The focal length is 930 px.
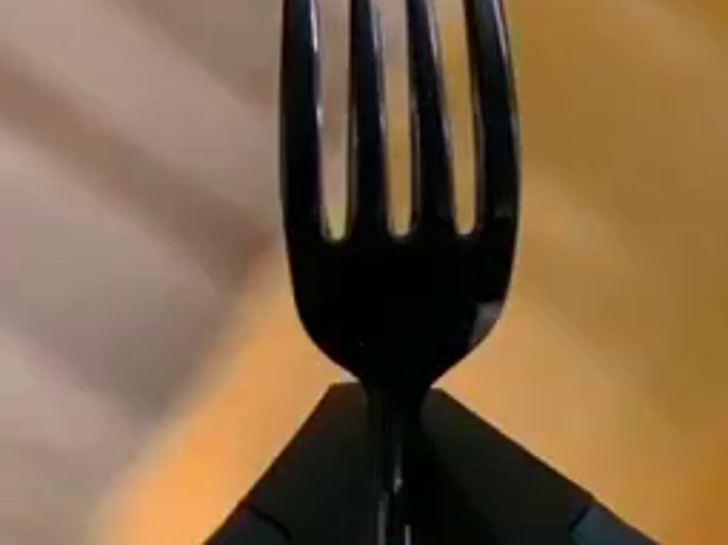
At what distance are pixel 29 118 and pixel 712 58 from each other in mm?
178

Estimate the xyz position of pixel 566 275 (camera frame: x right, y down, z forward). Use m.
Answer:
(0.053, 0.001, 0.249)

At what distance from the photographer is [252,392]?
0.24m

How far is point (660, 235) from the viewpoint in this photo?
252 millimetres

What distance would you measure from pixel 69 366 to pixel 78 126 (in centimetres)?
6.2

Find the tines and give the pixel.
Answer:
[426, 64]

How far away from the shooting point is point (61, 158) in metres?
0.24

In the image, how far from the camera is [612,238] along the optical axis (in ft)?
0.82

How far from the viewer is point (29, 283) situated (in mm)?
237

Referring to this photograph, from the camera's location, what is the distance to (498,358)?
24.8cm

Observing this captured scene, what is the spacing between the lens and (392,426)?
96 millimetres

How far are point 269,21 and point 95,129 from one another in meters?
0.05

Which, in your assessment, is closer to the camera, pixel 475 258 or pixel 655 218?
pixel 475 258

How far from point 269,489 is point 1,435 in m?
0.18

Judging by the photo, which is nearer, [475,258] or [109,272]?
[475,258]

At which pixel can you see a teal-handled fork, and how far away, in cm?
(403,298), 9.6 cm

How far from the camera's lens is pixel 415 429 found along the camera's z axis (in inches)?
3.72

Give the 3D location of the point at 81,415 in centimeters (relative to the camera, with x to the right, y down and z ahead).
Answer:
(-7.4, 3.7, 24.0)
